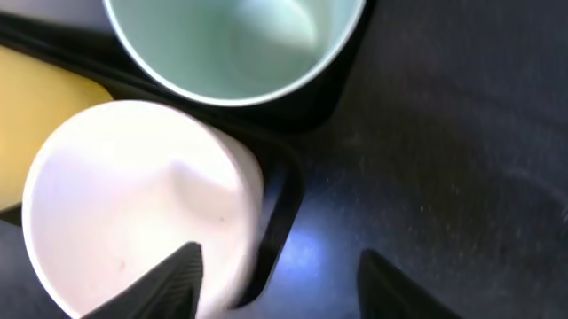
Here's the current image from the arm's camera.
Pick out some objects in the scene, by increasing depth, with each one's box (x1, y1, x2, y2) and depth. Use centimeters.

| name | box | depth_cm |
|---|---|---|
| black tray | [0, 0, 378, 133] | 15.5 |
| black tray | [0, 15, 304, 307] | 16.1 |

